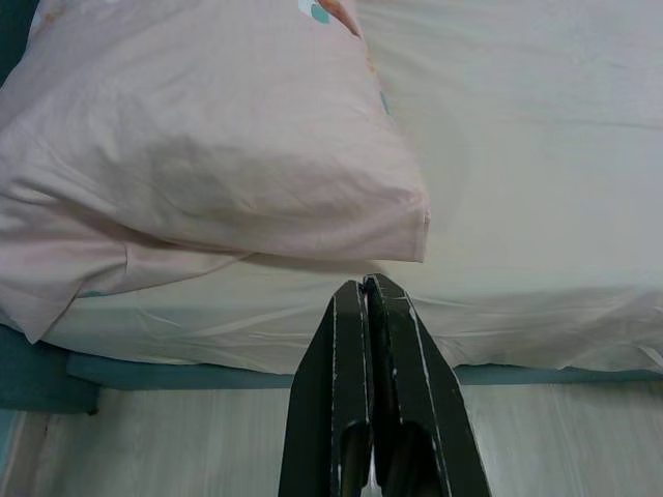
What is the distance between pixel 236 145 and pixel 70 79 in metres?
0.14

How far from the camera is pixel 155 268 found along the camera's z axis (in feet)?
1.21

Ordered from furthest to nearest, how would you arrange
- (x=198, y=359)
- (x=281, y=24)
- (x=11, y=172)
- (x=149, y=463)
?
(x=149, y=463) → (x=198, y=359) → (x=281, y=24) → (x=11, y=172)

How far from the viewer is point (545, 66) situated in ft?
1.66

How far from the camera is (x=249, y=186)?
0.31m

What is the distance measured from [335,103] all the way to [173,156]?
0.13 metres

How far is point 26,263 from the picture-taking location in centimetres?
32.9

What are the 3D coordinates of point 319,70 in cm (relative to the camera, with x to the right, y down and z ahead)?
(-1.2, -14.4, 34.2)

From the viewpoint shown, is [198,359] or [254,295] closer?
[254,295]

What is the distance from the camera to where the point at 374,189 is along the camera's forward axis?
1.024 feet

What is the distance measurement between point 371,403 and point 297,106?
0.28 meters

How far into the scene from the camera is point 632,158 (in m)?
0.45

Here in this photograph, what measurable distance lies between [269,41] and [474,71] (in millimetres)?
269

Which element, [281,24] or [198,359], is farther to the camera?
[198,359]

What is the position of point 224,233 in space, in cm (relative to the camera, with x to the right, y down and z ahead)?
(-9.1, -1.0, 34.4)

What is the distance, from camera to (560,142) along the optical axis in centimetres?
45.3

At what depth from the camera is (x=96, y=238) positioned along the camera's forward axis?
0.34m

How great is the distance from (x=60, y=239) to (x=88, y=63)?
0.455 ft

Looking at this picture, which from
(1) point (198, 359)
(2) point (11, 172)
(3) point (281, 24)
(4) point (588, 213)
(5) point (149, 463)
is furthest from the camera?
(5) point (149, 463)

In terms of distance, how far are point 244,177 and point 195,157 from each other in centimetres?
3.7

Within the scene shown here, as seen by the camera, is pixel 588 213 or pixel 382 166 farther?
pixel 588 213

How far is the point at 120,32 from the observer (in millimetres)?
335

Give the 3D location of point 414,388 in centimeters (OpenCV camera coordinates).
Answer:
(1.3, 2.3, 6.8)
